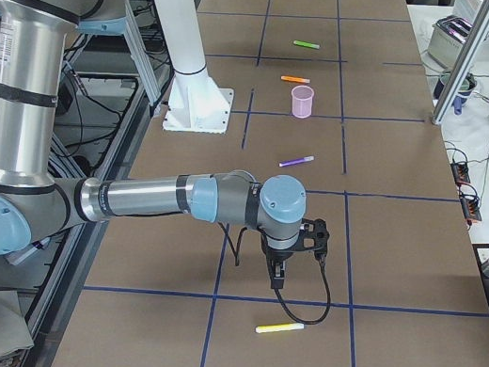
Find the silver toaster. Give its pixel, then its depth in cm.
(449, 34), 177.2 cm
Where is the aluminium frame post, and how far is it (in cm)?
(477, 41), 113.0 cm
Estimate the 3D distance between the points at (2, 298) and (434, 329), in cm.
193.3
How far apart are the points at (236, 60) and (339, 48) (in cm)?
52.7
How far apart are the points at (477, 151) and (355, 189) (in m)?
0.647
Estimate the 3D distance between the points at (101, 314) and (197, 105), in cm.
82.8
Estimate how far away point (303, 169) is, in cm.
130.7
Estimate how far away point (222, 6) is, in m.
2.002
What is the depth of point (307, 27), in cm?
187.5
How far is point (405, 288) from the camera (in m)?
1.041
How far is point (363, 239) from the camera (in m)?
1.139
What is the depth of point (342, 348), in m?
0.941
